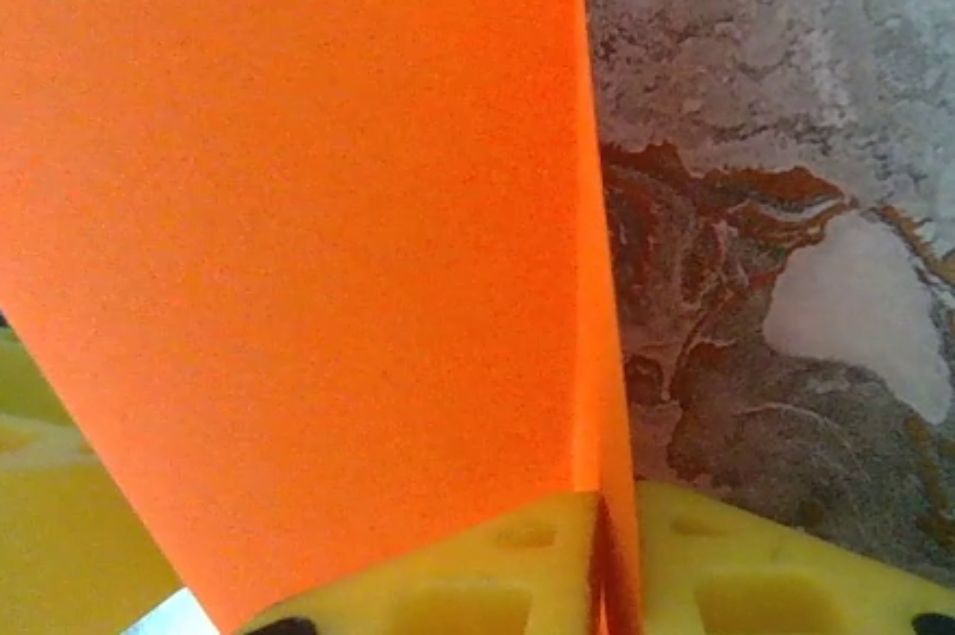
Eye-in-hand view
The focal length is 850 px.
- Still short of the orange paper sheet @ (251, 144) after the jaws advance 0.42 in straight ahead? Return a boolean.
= True
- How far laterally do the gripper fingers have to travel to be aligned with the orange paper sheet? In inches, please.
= left by 1.7
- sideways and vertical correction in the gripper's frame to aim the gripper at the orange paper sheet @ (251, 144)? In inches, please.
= left by 1.7 and up by 1.4
